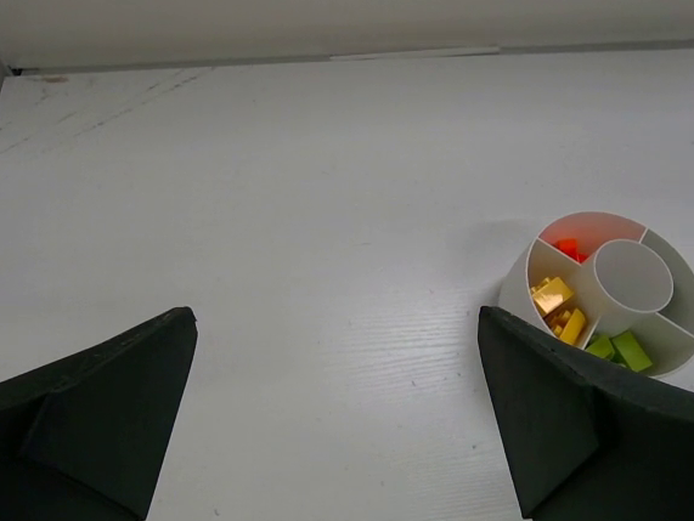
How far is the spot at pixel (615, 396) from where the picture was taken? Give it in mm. Maybe 75 mm.
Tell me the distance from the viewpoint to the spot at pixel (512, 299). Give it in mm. Estimated at 401 mm.
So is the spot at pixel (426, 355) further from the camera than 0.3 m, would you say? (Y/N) Y
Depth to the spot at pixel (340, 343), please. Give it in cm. Roughly 44.1 cm from the viewpoint.
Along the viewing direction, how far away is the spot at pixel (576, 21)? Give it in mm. Looks like 643 mm.
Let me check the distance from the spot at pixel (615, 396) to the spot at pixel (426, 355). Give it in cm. Estimated: 37.2 cm.
